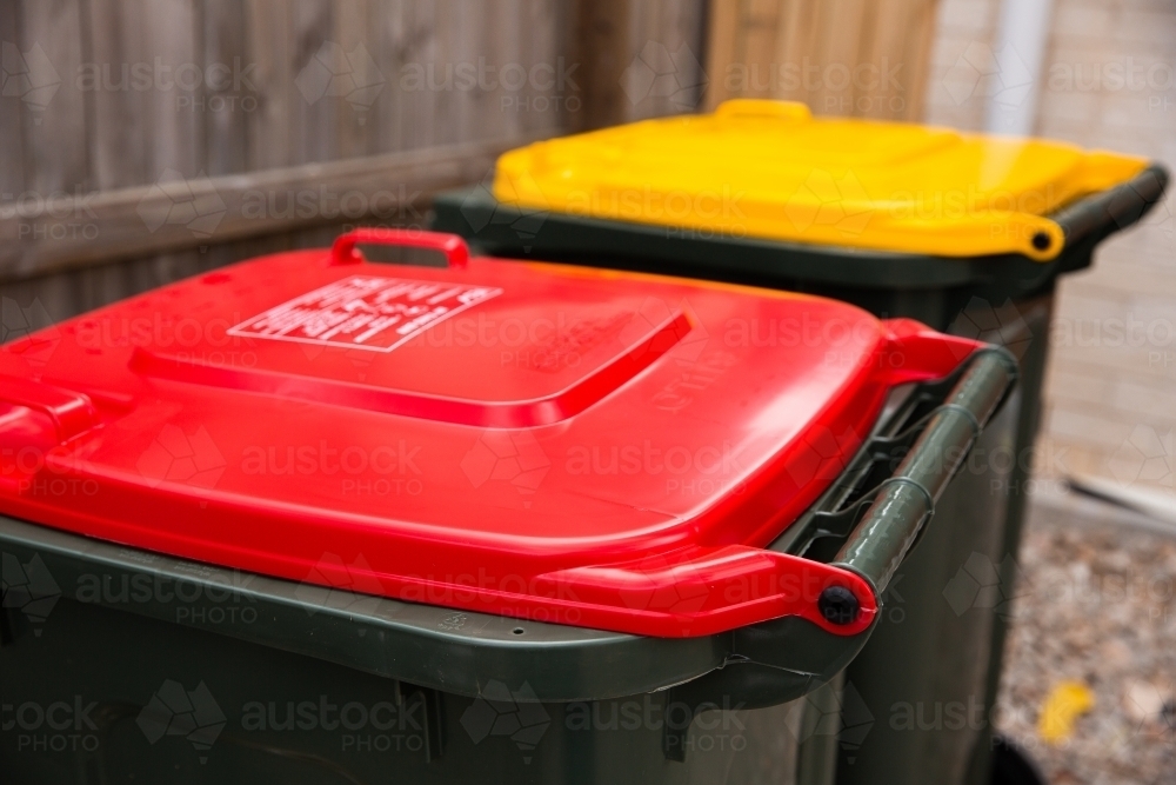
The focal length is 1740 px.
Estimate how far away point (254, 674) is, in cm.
122.7
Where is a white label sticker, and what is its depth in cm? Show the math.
Pixel: (365, 313)
Endpoints: (228, 332), (501, 292)
Apparent size = sqrt((501 - 228)^2 + (332 - 292)^2) = 276 px
True size: about 22.6 cm
Distance = focal length * true size / apparent size = 1740 * 22.6 / 276 = 142.5 cm
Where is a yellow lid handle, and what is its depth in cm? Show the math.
Pixel: (763, 110)
Endpoints: (717, 107), (812, 113)
Apparent size = sqrt((812 - 717)^2 + (113 - 107)^2) = 95 px
True size: about 11.2 cm
Distance = focal length * true size / apparent size = 1740 * 11.2 / 95 = 205.1 cm
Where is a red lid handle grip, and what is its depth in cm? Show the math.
Pixel: (400, 239)
Endpoints: (334, 244), (468, 246)
Apparent size = sqrt((468 - 334)^2 + (246 - 244)^2) = 134 px
True size: about 12.0 cm
Distance = focal length * true size / apparent size = 1740 * 12.0 / 134 = 155.8 cm
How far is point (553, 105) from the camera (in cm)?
280.3
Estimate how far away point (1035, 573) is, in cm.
289.1
